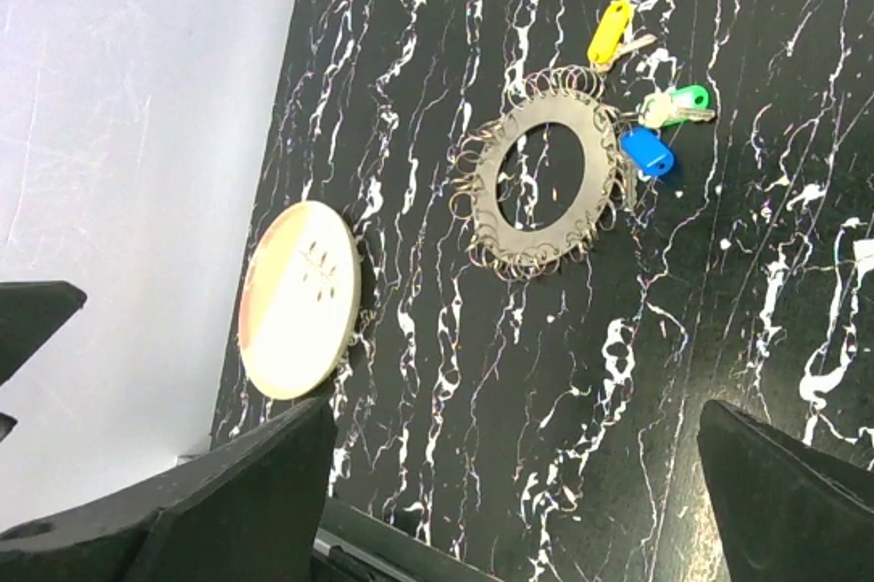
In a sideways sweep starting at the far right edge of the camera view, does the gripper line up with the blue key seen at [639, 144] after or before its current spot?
before
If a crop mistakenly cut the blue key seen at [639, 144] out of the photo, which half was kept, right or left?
left
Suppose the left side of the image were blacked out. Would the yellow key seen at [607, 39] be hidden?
no
